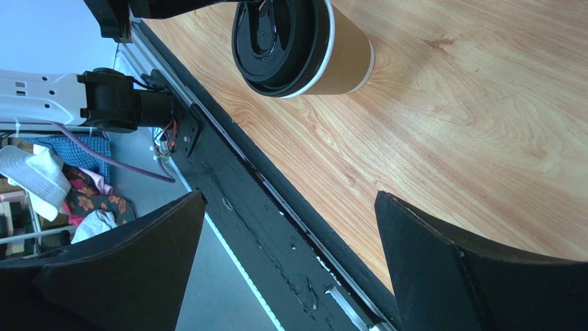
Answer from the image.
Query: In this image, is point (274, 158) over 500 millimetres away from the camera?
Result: no
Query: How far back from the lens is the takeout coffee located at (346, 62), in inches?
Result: 9.2
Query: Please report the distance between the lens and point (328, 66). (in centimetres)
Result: 21.3
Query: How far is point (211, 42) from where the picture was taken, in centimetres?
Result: 45.4
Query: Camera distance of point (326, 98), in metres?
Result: 0.320
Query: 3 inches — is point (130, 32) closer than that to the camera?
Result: no
